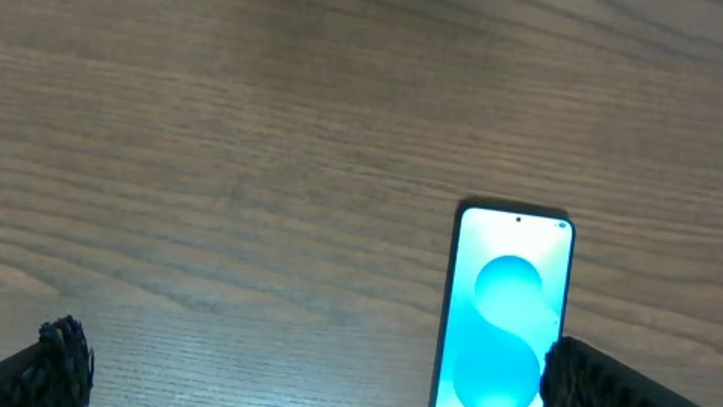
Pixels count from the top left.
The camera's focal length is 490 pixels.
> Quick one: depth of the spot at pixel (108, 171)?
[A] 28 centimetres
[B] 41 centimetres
A
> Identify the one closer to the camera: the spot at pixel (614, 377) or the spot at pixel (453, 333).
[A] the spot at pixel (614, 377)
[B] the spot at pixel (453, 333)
A
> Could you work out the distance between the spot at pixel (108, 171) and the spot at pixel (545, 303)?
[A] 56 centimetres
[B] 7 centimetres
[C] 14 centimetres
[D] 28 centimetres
D
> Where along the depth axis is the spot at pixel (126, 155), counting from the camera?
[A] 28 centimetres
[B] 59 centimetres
A
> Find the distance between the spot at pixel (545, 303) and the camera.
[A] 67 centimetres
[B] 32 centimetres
B
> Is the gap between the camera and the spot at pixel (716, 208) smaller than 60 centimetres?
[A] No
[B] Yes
B
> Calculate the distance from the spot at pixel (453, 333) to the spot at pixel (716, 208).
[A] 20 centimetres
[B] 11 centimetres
A
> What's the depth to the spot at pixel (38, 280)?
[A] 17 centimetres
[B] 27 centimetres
B
